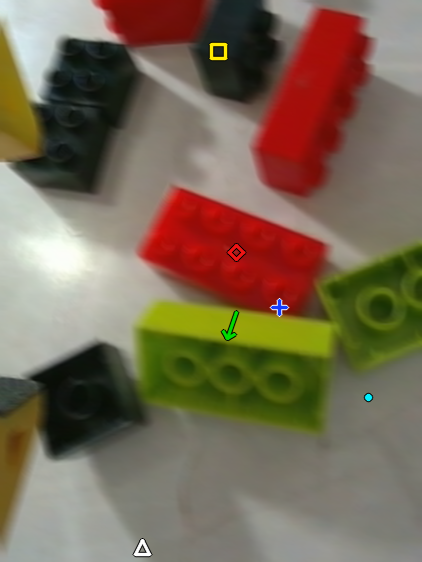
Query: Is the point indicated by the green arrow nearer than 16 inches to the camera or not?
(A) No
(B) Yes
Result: (B)
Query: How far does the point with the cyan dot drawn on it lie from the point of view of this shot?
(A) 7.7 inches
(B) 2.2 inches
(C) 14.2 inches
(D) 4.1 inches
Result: (A)
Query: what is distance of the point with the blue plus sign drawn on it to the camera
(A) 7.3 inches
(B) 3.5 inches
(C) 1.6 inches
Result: (A)
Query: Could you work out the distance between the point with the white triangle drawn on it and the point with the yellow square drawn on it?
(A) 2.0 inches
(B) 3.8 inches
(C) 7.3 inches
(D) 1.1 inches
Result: (C)
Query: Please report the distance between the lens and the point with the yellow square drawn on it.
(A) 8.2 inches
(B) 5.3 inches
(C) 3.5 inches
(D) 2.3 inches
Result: (A)
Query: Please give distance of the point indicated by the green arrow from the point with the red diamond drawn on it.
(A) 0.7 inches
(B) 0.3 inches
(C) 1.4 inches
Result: (C)
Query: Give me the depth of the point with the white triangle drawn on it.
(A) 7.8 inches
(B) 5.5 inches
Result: (A)
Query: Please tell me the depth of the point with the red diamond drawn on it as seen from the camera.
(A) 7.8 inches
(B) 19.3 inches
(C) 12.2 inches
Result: (A)
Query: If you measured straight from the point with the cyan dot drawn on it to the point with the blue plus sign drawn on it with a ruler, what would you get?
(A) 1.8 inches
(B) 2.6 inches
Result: (A)
